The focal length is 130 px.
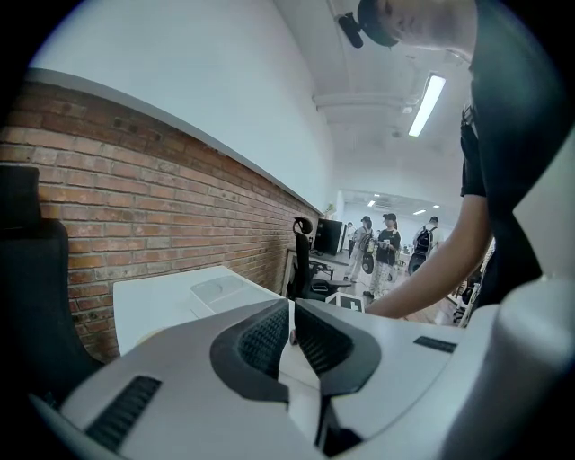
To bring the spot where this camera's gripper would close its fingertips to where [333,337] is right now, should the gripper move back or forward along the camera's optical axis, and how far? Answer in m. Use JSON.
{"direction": "back", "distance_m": 0.051}

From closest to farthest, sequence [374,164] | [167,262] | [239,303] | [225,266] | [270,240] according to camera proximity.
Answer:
[239,303] → [167,262] → [225,266] → [270,240] → [374,164]

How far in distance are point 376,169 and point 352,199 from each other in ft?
4.444

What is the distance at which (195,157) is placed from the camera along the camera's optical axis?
0.576m

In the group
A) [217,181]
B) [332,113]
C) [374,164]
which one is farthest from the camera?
[374,164]

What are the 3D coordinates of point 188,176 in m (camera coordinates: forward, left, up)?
(0.570, 0.515, 0.276)

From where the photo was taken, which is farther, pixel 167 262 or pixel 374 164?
pixel 374 164

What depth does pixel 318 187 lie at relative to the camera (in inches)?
85.80

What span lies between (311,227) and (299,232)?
0.189m

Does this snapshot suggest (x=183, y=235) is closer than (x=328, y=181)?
Yes

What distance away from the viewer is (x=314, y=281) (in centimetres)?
147.6

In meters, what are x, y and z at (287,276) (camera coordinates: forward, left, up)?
(1.857, 0.032, -0.648)

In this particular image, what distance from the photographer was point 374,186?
2.760m

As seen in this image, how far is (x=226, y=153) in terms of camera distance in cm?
67.2

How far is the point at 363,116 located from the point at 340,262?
2.428 metres

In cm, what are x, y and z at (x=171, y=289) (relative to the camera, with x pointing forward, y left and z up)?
(43.3, 49.4, -24.8)

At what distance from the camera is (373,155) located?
2696 mm

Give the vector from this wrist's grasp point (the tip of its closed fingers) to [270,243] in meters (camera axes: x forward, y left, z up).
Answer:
(1.303, 0.202, -0.078)

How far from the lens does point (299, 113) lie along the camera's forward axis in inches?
46.42

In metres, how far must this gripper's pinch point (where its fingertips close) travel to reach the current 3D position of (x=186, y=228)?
0.750

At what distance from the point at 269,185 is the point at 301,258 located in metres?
0.740

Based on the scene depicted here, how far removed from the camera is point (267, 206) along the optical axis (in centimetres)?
124.4

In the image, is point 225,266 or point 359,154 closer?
point 225,266

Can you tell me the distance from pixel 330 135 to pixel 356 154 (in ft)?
2.905

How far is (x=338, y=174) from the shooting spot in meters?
3.063

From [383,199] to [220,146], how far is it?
14.536 ft

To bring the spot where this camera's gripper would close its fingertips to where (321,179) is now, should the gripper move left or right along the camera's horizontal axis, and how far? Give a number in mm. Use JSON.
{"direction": "right", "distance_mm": 555}
